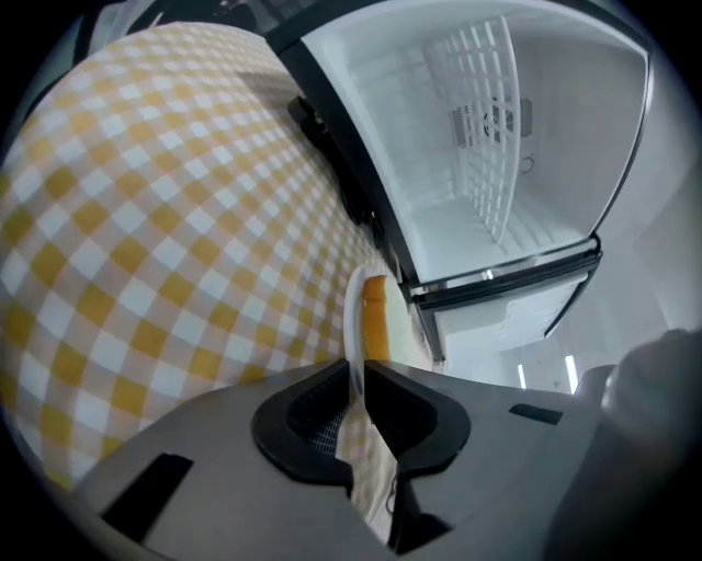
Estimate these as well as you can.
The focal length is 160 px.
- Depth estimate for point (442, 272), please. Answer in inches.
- Approximately 12.2 inches
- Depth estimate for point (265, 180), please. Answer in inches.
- Approximately 3.6 inches
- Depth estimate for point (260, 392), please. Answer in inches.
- Approximately 2.4 inches
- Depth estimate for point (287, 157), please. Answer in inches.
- Approximately 4.5 inches
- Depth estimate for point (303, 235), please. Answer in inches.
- Approximately 4.5 inches
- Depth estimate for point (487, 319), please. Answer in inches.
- Approximately 10.3 inches
